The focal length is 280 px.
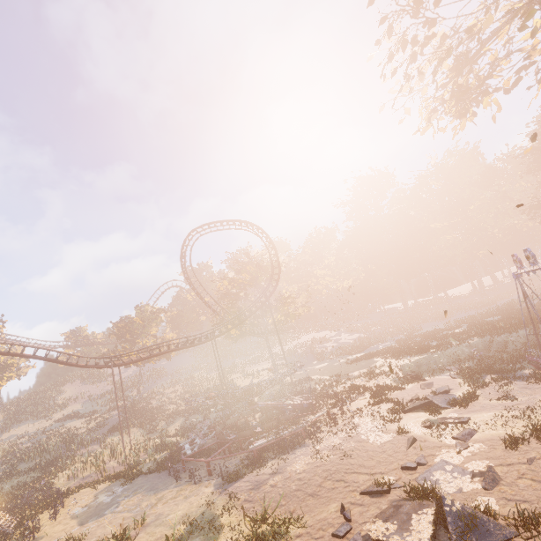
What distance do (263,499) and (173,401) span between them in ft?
119

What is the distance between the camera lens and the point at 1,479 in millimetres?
28036

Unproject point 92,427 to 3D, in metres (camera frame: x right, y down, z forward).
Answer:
(-24.69, 21.89, 39.36)

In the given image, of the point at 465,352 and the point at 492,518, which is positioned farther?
the point at 465,352

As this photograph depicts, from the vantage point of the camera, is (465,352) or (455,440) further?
(465,352)

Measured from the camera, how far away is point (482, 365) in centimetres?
2266

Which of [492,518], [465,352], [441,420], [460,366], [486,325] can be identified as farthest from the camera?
[486,325]

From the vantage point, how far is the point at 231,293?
4863 centimetres

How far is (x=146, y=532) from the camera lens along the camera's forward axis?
41.5 ft

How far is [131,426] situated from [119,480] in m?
17.4

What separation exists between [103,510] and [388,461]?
1666 cm

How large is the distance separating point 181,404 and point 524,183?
8945 centimetres

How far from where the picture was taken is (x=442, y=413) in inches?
630

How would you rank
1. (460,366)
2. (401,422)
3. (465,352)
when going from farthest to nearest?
(465,352), (460,366), (401,422)

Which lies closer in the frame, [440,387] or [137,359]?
[440,387]

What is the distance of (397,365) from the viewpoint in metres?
27.8

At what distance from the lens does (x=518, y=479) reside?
9267mm

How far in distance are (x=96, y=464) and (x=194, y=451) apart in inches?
528

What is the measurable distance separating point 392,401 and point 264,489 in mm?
11078

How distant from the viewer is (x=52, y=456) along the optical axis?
104 ft

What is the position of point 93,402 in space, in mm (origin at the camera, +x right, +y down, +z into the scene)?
(-32166, 23999, 51517)

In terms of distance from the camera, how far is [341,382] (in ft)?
99.1

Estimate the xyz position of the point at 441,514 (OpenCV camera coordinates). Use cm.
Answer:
(530, 753, 872)
